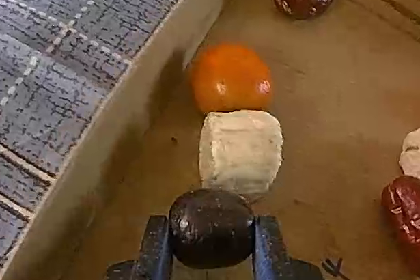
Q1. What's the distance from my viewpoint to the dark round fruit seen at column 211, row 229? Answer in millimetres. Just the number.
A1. 112

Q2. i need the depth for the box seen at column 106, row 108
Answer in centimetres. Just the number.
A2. 12.2

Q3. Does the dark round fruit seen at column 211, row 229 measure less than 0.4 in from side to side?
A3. Nope.

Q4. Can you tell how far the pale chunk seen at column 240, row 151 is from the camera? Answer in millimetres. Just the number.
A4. 136

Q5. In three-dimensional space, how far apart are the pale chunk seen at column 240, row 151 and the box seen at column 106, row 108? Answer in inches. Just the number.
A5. 1.8

